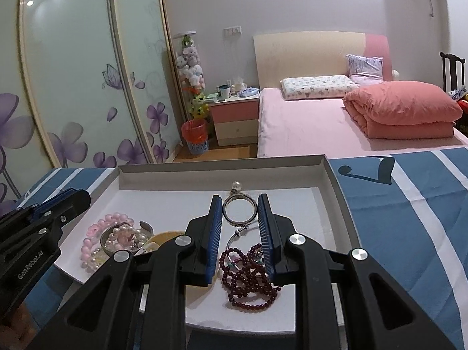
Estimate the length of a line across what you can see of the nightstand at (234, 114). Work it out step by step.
True size ≈ 46.7 cm
Endpoints: (233, 96), (237, 144)
Size in pixels = sqrt((237 - 233)^2 + (144 - 96)^2) = 48 px
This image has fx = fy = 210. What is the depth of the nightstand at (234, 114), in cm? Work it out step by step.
Depth = focal length * true size / size in pixels = 210 * 46.7 / 48 = 204.3 cm
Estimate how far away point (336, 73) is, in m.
1.812
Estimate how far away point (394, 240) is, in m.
0.150
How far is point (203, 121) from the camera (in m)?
2.012
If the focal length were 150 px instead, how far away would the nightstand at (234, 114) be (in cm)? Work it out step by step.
Depth = focal length * true size / size in pixels = 150 * 46.7 / 48 = 145.9 cm
